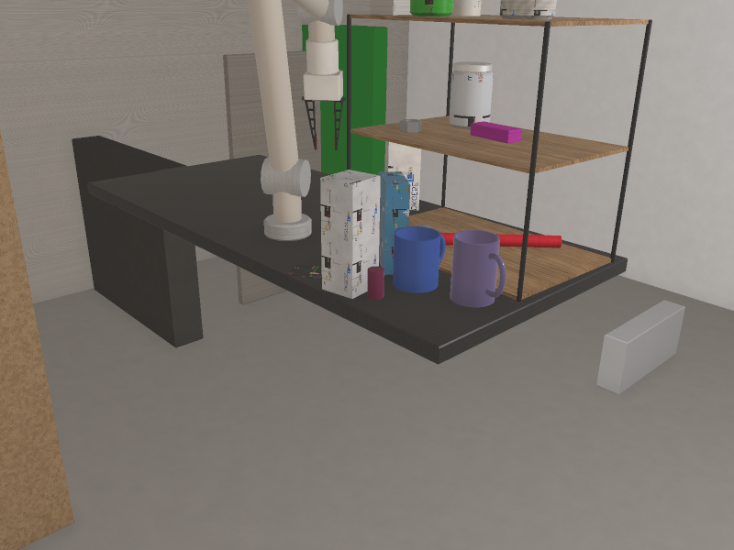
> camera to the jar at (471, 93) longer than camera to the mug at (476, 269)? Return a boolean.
true
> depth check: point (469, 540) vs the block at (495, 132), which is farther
point (469, 540)
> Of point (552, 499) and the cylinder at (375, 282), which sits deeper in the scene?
point (552, 499)
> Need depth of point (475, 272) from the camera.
1.10m
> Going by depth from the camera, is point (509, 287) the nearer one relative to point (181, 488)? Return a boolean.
true
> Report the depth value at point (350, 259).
1.12m
